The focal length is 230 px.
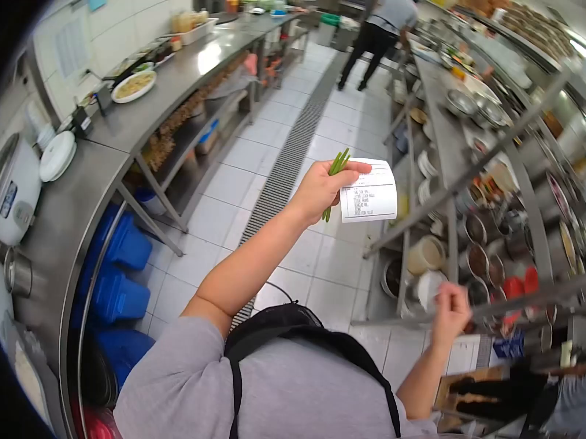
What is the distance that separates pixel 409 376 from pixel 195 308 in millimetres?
393

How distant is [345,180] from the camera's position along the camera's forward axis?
28.4cm

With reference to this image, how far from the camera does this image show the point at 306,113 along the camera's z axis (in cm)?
208.2

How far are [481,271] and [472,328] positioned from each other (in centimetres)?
49.4

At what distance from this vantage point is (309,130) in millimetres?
1982

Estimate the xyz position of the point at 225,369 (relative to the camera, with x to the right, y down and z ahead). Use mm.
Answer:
(-70, 142, 175)

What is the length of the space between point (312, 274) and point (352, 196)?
1155 millimetres

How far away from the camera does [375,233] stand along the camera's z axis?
156.7 cm

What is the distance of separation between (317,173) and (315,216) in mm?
56

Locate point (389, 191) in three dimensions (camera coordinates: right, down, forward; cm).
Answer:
(13.2, -3.9, 29.0)

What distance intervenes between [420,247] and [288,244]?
2.440ft

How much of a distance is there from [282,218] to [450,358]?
6.384 feet

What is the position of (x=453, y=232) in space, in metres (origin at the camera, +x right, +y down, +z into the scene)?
(0.532, 0.045, 0.615)

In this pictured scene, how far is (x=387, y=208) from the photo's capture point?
0.294 m

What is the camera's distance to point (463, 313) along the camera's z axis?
9.92 inches

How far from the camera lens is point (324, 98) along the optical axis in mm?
2236

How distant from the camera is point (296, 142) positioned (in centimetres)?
189.7

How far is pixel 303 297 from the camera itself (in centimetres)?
134.8
